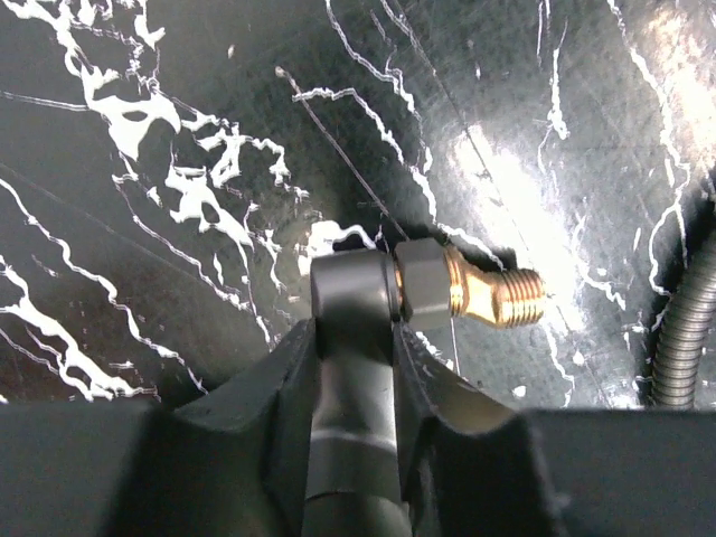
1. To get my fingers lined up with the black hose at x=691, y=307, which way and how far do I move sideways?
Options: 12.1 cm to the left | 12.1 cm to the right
12.1 cm to the right
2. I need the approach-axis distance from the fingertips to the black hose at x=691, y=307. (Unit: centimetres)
0.9 cm
